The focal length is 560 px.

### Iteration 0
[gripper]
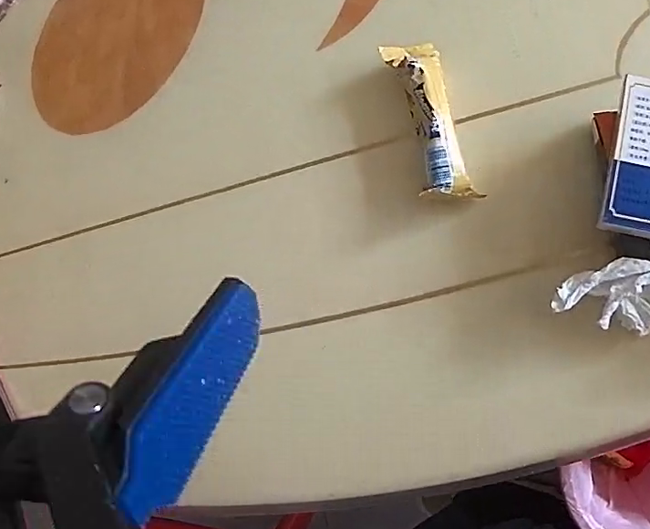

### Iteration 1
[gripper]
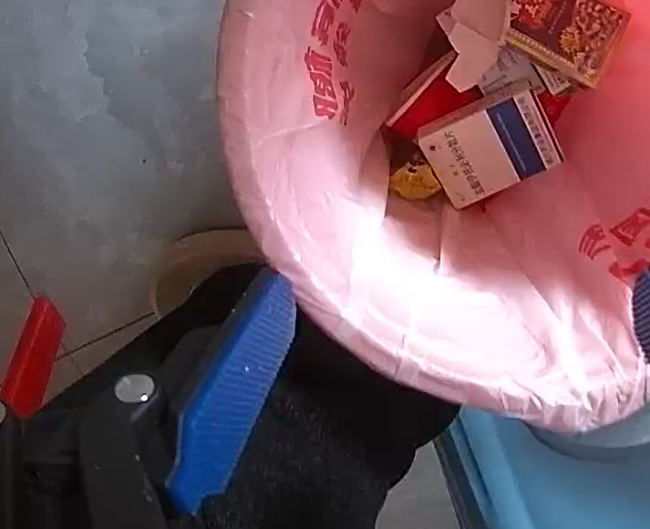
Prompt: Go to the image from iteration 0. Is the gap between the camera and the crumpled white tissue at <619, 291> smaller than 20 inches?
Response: yep

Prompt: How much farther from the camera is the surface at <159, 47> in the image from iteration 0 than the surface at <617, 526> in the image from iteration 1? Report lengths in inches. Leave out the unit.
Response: 6.7

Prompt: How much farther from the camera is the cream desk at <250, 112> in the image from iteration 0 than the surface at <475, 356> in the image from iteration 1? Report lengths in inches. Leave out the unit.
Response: 6.7

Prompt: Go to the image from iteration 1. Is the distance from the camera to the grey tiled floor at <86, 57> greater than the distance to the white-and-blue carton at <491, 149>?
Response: yep

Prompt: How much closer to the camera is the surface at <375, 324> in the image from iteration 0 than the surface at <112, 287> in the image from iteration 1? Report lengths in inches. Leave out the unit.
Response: 7.3

